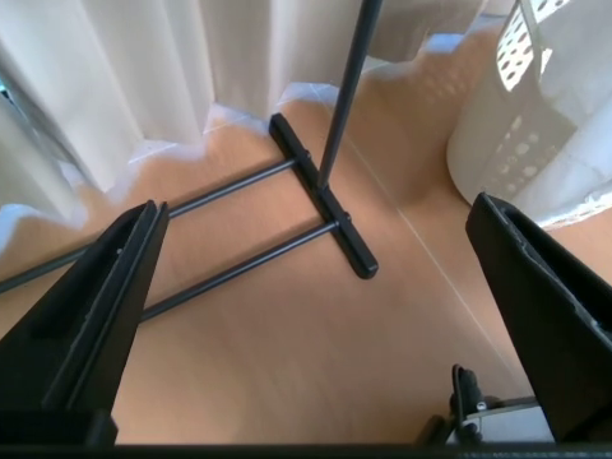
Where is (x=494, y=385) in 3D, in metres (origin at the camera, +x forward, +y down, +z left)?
(0.749, 0.276, -0.332)

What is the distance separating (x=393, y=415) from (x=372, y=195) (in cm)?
42.4

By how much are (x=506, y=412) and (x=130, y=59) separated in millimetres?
714

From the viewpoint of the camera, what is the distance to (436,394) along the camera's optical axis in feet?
2.403

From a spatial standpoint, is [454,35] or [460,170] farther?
[454,35]

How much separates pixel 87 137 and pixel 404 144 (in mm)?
649

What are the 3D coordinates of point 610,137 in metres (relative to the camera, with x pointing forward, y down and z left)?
(0.559, -0.121, -0.397)

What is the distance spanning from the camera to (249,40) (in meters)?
0.721

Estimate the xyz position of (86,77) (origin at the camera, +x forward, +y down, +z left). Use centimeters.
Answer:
(61.7, -23.4, 33.6)

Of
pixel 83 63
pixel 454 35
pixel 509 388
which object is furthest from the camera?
pixel 454 35

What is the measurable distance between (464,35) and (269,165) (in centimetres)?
66.5

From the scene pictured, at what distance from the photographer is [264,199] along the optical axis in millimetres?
858

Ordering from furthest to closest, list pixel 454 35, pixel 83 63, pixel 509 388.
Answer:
pixel 454 35
pixel 509 388
pixel 83 63

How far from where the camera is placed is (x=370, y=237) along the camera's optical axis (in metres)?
0.844

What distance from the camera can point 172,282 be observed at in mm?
769

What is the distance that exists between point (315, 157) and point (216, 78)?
0.263 metres

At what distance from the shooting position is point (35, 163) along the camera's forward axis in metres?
0.635

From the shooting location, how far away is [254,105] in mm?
873

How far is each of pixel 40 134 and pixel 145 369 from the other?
0.422 metres

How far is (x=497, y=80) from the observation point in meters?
0.661

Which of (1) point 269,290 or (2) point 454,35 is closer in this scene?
(1) point 269,290

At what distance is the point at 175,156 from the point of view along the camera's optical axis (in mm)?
885

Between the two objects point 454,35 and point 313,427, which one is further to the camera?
point 454,35
